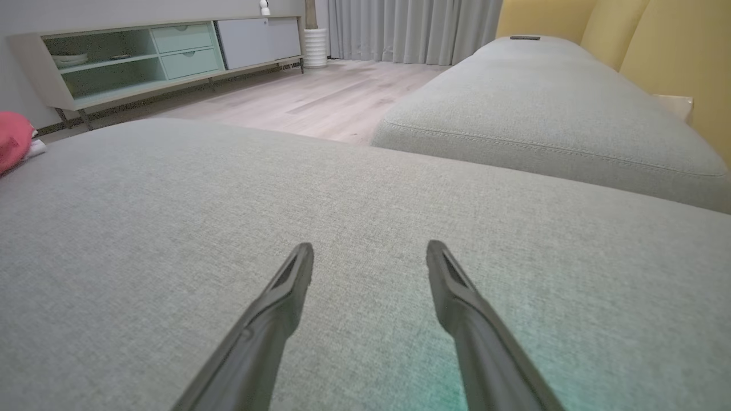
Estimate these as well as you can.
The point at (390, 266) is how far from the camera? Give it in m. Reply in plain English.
From where the picture was taken, the point at (390, 266) is about 0.143 m away.
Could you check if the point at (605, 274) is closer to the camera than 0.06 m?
no
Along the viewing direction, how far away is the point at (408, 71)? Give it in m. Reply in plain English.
Seen from the camera, the point at (408, 71) lies at a depth of 2.934 m.
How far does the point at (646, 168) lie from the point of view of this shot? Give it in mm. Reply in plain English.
The estimated depth of the point at (646, 168) from the camera is 369 mm.
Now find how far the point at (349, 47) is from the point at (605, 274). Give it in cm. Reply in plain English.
The point at (605, 274) and the point at (349, 47) sit about 422.2 cm from each other.
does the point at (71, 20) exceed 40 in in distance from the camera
yes
